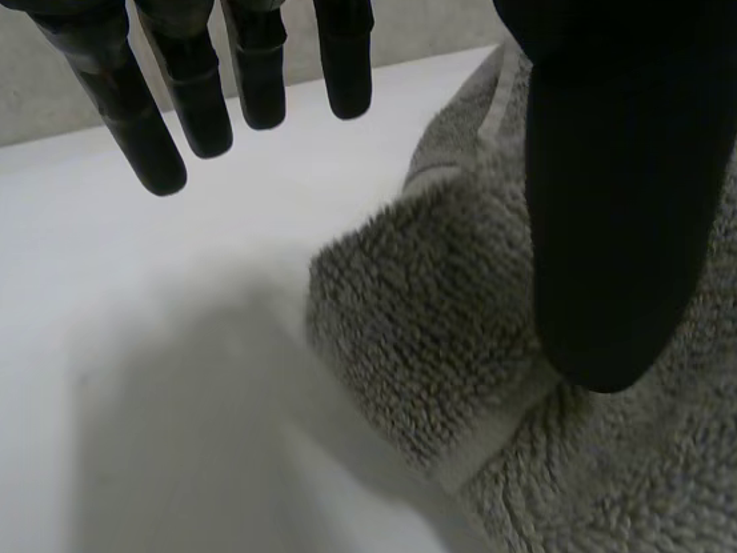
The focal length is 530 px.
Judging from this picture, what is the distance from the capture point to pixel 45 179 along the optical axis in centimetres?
49.1

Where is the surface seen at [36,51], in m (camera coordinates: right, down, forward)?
(-0.353, -0.240, 0.546)

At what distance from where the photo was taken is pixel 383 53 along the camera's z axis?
75.9cm

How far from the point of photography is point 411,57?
0.786m

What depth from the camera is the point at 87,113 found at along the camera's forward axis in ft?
1.941

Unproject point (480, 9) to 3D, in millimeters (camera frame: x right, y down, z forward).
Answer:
(174, -416, 820)

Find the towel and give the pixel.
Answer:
[593, 465]

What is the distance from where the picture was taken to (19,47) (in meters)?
0.537

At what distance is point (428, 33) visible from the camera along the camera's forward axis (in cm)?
78.8

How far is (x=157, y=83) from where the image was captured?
61.7 cm

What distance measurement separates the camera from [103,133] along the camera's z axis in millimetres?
579
